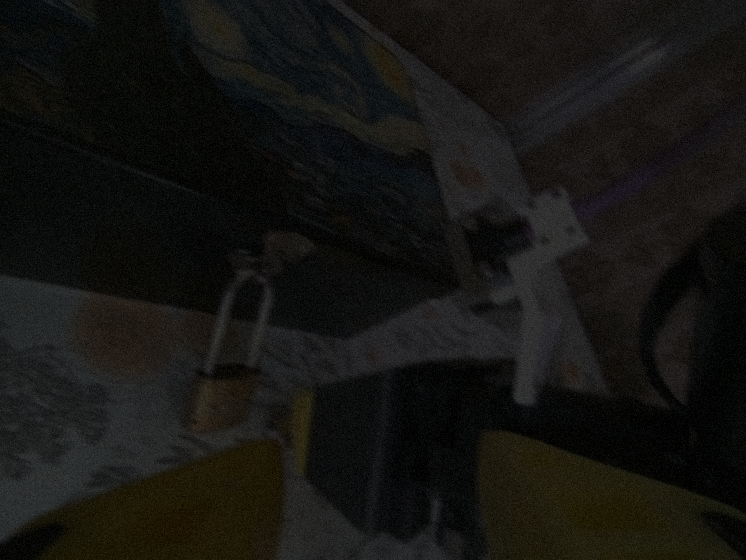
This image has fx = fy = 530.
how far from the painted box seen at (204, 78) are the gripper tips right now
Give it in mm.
about 165 mm
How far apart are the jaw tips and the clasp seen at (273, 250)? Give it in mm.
about 127 mm
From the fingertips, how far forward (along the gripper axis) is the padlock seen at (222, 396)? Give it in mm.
about 107 mm
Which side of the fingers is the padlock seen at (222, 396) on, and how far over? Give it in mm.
left by 65 mm
